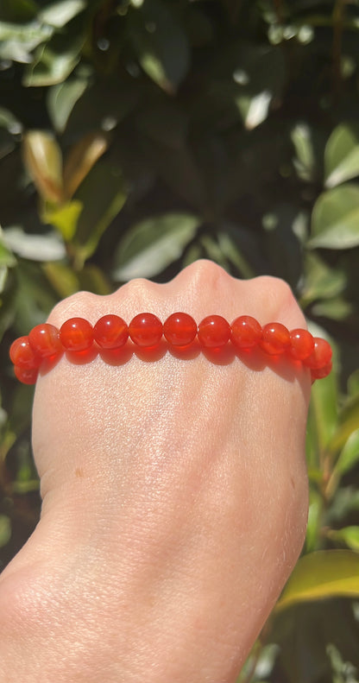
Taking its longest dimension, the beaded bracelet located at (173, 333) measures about 7.6 cm.
